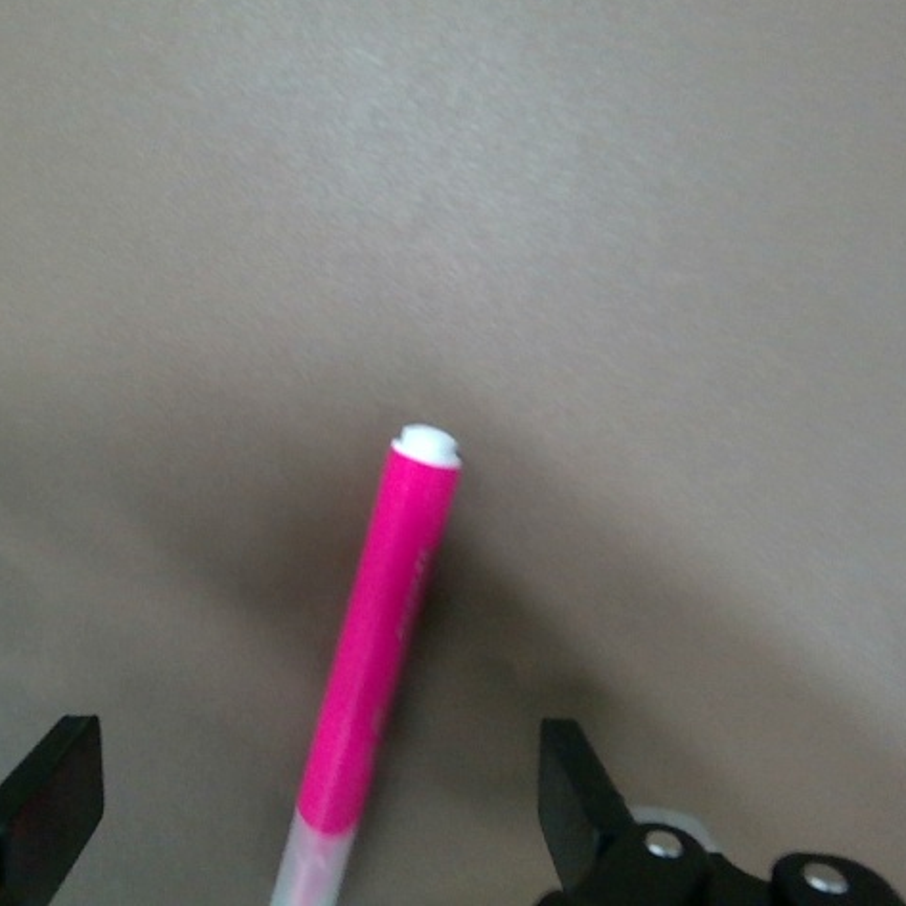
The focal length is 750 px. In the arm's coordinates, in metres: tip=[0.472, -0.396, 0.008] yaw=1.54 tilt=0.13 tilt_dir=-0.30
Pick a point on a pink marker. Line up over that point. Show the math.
Pink marker: at (384, 659)
Going straight down, the gripper lands at: (325, 720)
Offset right in the image ≈ 0.014 m
Offset up in the image ≈ 0.015 m
Image right, in the arm's axes = (cos(yaw), sin(yaw)) = (cos(1.54), sin(1.54)) = (0.031, 1.000)
Image up, in the arm's axes = (-sin(yaw), cos(yaw)) = (-1.000, 0.031)
Move = offset right * image right + offset up * image up = 0.014 * (0.031, 1.000) + 0.015 * (-1.000, 0.031) = (-0.015, 0.014) m
Target = tip + move = (0.472, -0.396) + (-0.015, 0.014) = (0.457, -0.382) m
Distance to move = sqrt((-0.015)^2 + 0.014^2) = 0.021 m
Already lined up (within 0.02 m)? 0.021 >= 0.02, so no
